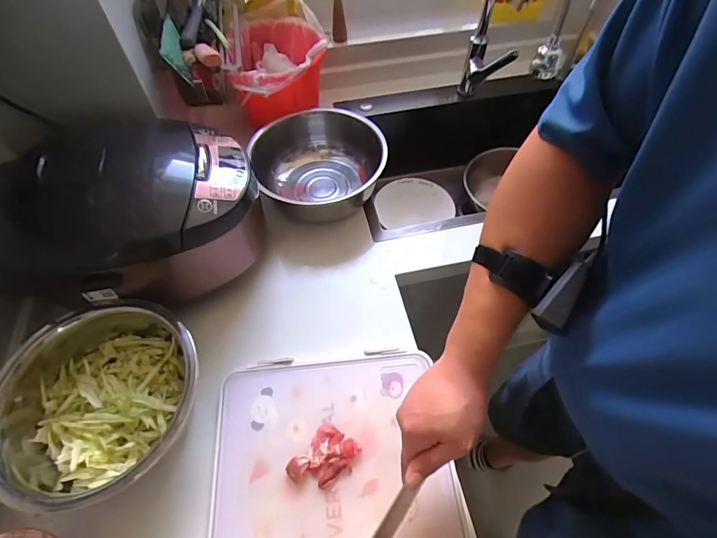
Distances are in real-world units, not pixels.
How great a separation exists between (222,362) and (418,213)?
59.4 cm

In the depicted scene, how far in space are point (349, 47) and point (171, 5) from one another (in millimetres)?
436

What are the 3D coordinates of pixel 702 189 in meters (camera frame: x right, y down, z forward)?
(0.213, -0.049, 0.240)

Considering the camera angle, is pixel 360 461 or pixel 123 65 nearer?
pixel 360 461

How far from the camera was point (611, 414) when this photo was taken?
0.334 meters

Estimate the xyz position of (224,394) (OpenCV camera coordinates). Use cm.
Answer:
(-19.3, 18.2, 56.0)

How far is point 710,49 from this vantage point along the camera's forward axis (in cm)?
22.6

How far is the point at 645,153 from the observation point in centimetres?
27.4

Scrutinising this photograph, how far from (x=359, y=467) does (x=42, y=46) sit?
0.768 metres

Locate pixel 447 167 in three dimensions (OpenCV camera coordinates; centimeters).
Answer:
(26.3, -30.0, 115.1)

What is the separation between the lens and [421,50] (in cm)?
104.8

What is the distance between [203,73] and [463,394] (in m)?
0.640

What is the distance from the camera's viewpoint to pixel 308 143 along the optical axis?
0.841 meters

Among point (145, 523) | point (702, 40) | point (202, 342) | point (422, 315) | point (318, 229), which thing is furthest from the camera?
point (422, 315)

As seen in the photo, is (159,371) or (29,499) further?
(159,371)

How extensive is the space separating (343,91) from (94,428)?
3.062ft

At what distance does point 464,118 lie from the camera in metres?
1.046

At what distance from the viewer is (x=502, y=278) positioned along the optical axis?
0.380m

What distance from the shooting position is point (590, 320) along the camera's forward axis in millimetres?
360

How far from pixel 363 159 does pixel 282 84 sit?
0.228 m

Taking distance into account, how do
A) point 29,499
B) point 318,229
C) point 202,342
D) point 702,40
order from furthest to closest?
point 318,229 → point 202,342 → point 29,499 → point 702,40

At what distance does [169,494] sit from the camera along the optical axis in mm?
593

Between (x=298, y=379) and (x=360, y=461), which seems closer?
(x=360, y=461)
